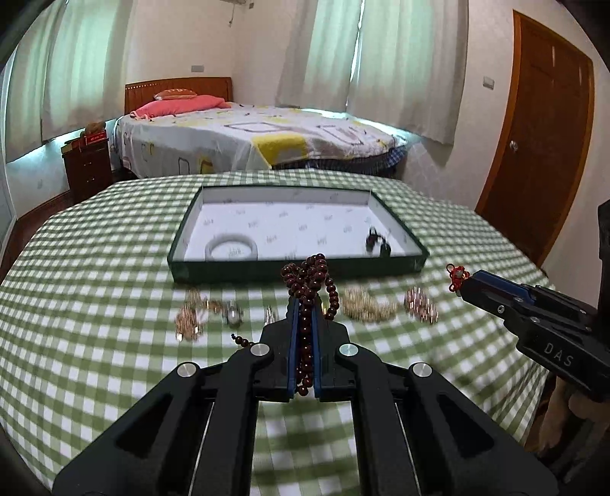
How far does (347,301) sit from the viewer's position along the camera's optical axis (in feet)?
0.790

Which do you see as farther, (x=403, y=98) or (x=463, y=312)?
(x=403, y=98)

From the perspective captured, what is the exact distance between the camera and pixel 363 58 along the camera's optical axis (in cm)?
137.4

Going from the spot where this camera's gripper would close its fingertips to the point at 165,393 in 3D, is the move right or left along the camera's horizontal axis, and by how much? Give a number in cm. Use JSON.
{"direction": "left", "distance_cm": 4.3}

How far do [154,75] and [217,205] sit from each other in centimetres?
248.5

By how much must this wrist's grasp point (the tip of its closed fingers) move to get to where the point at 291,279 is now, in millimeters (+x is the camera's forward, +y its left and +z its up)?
(2, 8, 16)

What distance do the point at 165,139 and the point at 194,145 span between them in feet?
0.998

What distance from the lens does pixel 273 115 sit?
1301 mm

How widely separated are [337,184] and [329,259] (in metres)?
0.406

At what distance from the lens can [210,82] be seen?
6.890 ft

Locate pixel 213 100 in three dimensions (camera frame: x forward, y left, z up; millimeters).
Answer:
(1839, 890, 1415)

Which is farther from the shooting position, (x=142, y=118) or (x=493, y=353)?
(x=142, y=118)

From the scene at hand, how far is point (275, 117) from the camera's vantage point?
1192 mm

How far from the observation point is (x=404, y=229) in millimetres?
350

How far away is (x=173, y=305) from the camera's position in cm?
21.5

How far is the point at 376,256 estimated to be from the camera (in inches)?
10.62

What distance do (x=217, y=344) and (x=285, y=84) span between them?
235.8 centimetres

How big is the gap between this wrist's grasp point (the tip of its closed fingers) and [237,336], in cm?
10.7

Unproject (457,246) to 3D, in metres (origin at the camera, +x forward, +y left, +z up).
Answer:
(0.391, -0.299, -0.001)

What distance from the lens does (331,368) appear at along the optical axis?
2.86 inches

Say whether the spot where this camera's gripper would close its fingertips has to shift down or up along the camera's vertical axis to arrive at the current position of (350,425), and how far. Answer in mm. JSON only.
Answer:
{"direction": "down", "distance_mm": 106}

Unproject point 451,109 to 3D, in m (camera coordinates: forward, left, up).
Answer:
(1.197, -1.018, 0.955)

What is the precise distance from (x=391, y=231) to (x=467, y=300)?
0.255 meters

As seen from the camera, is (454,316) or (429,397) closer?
(429,397)

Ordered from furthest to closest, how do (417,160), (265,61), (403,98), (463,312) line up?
1. (265,61)
2. (417,160)
3. (403,98)
4. (463,312)

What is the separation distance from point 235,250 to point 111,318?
7.17 inches

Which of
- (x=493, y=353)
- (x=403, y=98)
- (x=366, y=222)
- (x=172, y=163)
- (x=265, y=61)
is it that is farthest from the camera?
(x=265, y=61)
